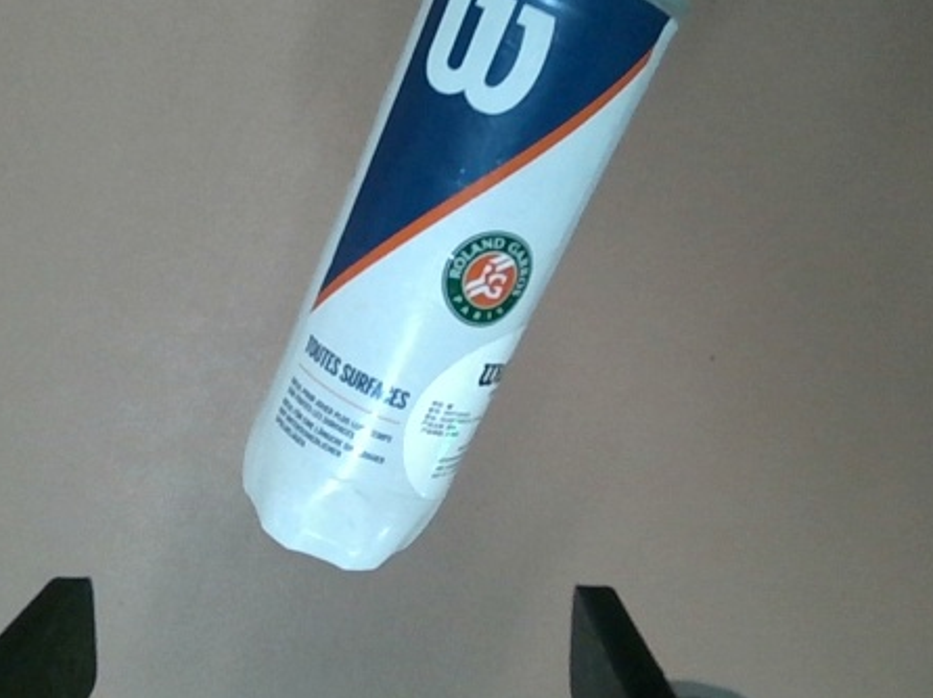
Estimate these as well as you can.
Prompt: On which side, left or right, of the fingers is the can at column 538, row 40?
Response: Looks like right.

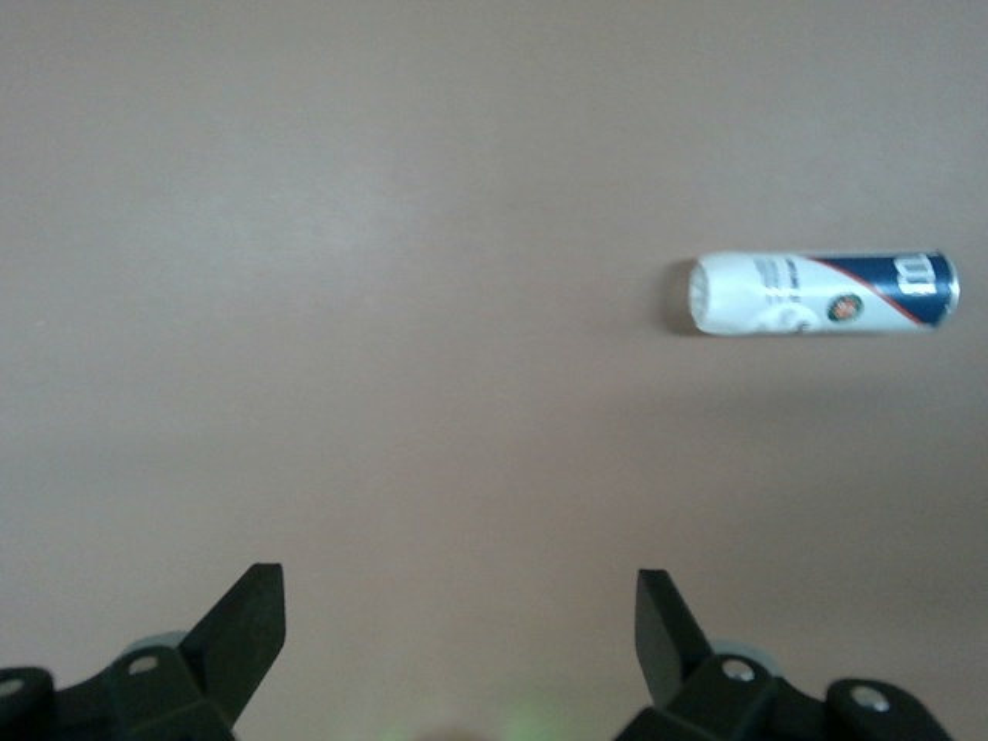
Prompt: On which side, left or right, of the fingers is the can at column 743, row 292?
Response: Looks like right.

